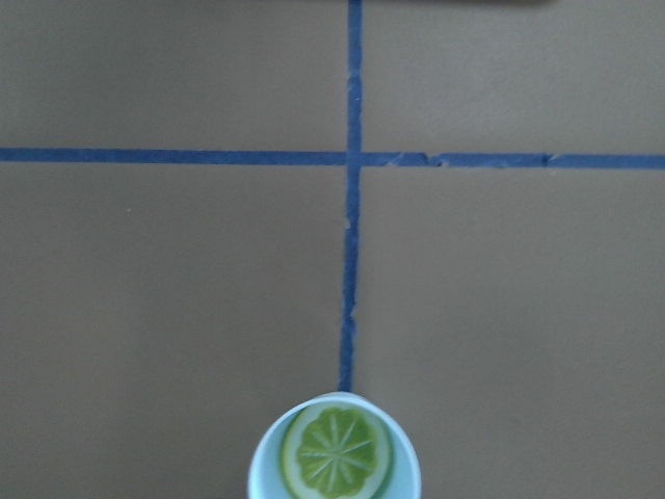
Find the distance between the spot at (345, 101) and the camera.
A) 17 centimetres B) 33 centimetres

B) 33 centimetres

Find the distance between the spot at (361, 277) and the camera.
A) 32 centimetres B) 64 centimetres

A) 32 centimetres

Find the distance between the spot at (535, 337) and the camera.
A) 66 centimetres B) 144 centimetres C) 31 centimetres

C) 31 centimetres

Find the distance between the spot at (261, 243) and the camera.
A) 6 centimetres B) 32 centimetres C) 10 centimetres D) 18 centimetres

B) 32 centimetres

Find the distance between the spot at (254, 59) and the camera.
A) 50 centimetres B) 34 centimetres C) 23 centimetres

B) 34 centimetres

